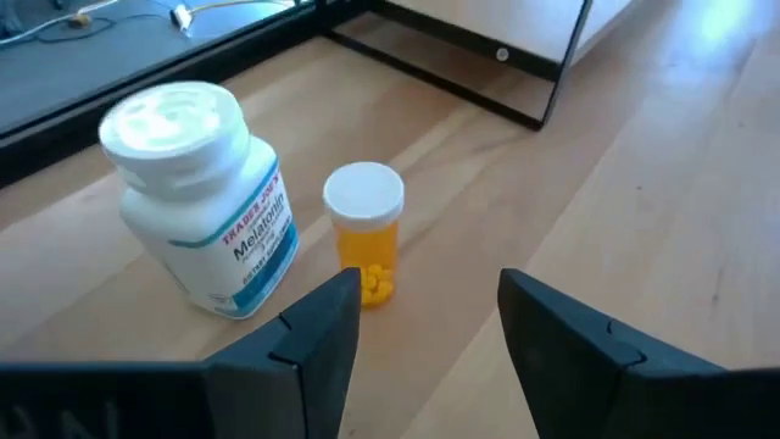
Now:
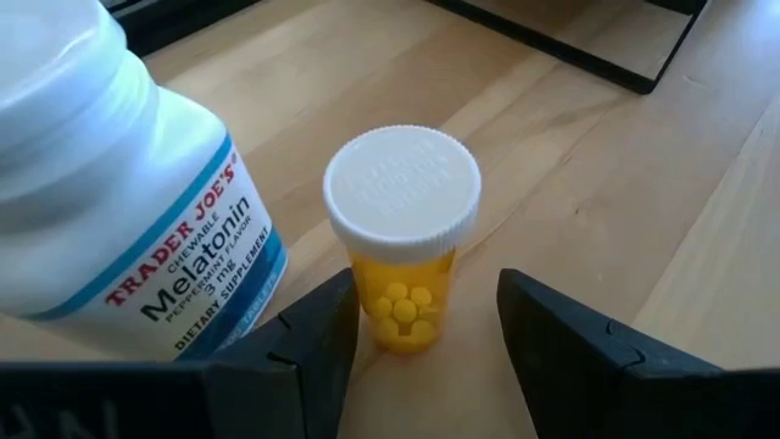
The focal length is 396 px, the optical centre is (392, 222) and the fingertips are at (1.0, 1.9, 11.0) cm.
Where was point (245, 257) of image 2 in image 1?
[279, 231]
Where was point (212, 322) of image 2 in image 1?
[261, 270]
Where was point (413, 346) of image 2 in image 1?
[379, 299]
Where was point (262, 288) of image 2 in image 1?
[286, 255]
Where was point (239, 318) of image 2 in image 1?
[274, 272]
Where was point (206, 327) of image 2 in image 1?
[258, 272]
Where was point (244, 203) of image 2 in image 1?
[281, 197]
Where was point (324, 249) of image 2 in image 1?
[321, 236]
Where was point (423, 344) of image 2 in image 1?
[385, 296]
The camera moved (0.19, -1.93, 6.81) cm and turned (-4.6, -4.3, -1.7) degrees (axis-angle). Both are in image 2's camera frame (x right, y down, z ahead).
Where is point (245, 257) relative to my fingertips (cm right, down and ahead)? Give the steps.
In image 1: (279, 231)
Lens distortion: small
Corrected for the turn = (279, 231) rotated by (4.6, 4.3, 1.7) degrees = (311, 196)
Parallax in x = 311 - 245 = 66 px
Pixels from centre = 311 - 392 = -81 px
Depth = (focal length * move right - pixels from centre * move ahead) / parallax = (396 * 0.19 - (-81) * 6.81) / 66 = (75.24 - (-551.61)) / 66 = 626.85 / 66 = 9.5 cm
Right of the camera = (x - centre x) * depth / focal length = (245 - 392) * 9.5 / 396 = -3.5 cm
Down from the camera = (y - centre y) * depth / focal length = (257 - 222) * 9.5 / 396 = 0.8 cm
From the fingertips = (right, down, depth) - fingertips = (-3.5, 0.8, 9.5) - (1.0, 1.9, 11.0) = (-4.5, -1.1, -1.5) cm
Between the fingers? maybe
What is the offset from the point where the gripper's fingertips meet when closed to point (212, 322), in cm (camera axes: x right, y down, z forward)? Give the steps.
In image 1: (261, 270)
Lens distortion: small
Corrected for the turn = (261, 270) rotated by (4.6, 4.3, 1.7) degrees = (293, 234)
Parallax in y = 234 - 322 = -88 px
Pixels from centre = 234 - 222 = 12 px
Depth = (focal length * move down - pixels from centre * move ahead) / parallax = (396 * (-1.93) - 12 * 6.81) / (-88) = (-764.28 - 81.72) / (-88) = -846 / (-88) = 9.6 cm
Right of the camera = (x - centre x) * depth / focal length = (212 - 392) * 9.6 / 396 = -4.4 cm
Down from the camera = (y - centre y) * depth / focal length = (322 - 222) * 9.6 / 396 = 2.4 cm
From the fingertips = (right, down, depth) - fingertips = (-4.4, 2.4, 9.6) - (1.0, 1.9, 11.0) = (-5.4, 0.5, -1.4) cm
Between the fingers? no
